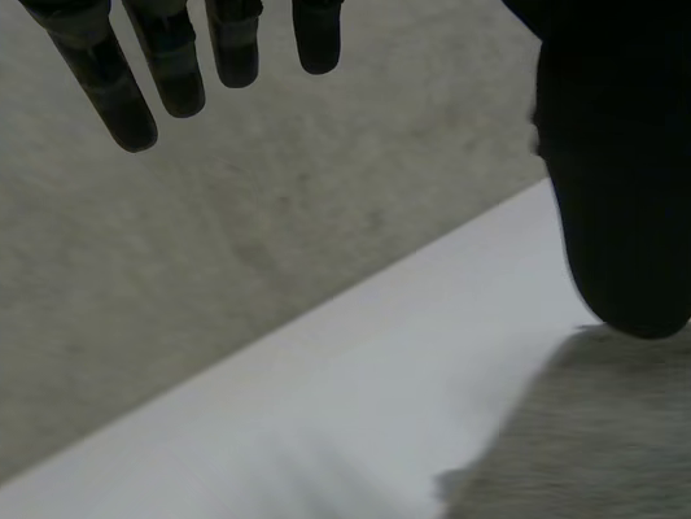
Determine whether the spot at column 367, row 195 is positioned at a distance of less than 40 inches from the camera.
yes
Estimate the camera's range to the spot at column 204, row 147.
24.6 inches
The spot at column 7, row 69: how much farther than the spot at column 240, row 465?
5.4 inches
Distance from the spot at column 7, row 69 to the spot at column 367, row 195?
17.8 inches
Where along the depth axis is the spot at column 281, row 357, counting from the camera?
22.7 inches
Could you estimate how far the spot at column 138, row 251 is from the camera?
23.6 inches
